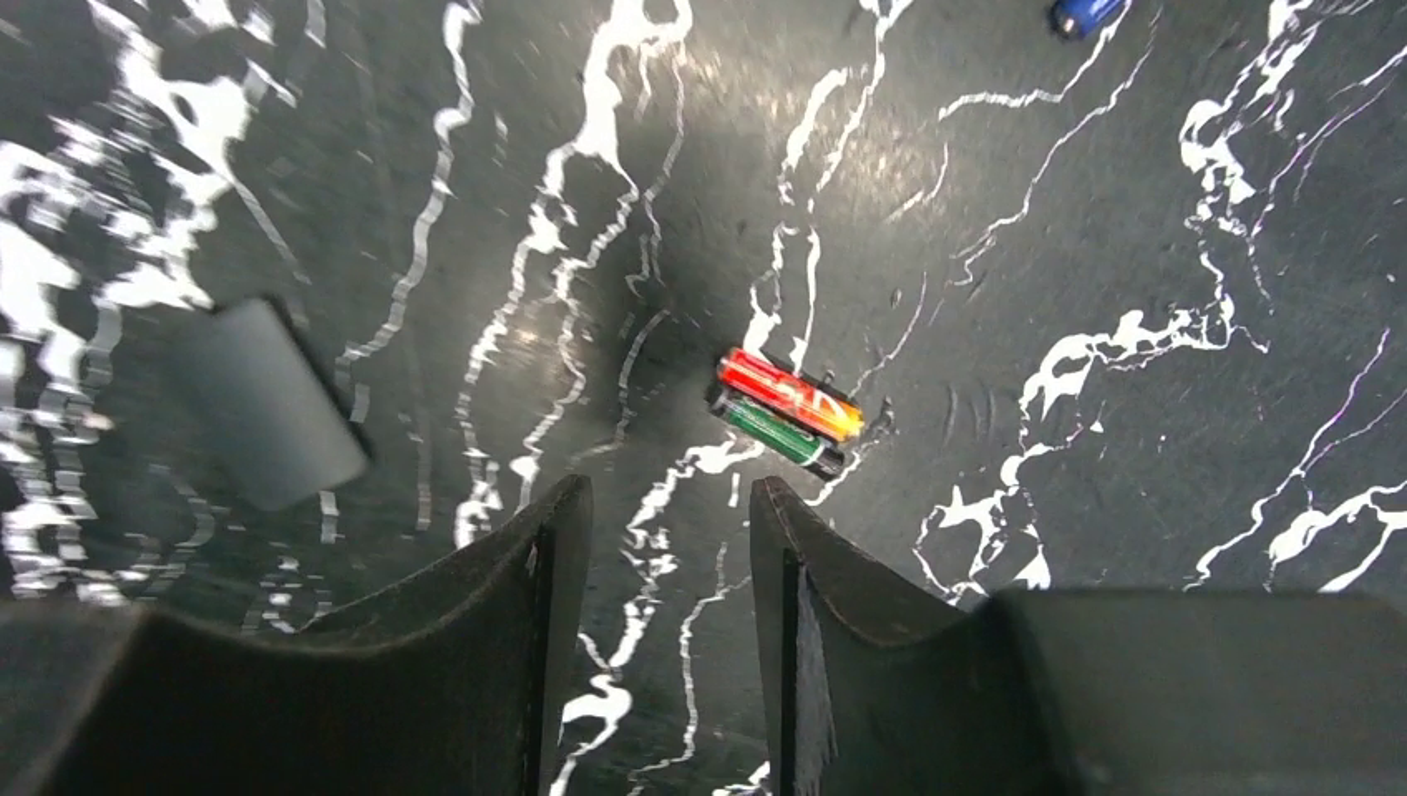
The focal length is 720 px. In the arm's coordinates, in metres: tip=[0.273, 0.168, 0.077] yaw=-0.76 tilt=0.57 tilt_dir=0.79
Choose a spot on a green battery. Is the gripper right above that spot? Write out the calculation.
Green battery: at (735, 407)
Spot straight below the gripper: (671, 400)
Offset right in the picture: about 0.018 m
Offset up in the picture: about -0.001 m
Picture right, in the arm's axes = (cos(yaw), sin(yaw)) = (cos(-0.76), sin(-0.76)) = (0.725, -0.689)
Picture up, in the arm's axes = (-sin(yaw), cos(yaw)) = (0.689, 0.725)
Move = offset right * picture right + offset up * picture up = 0.018 * (0.725, -0.689) + (-0.001) * (0.689, 0.725) = (0.012, -0.013) m
New position = tip + move = (0.273, 0.168) + (0.012, -0.013) = (0.285, 0.155) m
Length of the move = sqrt(0.012^2 + (-0.013)^2) = 0.018 m
Lined up (within 0.02 m)? 0.018 < 0.02, so yes
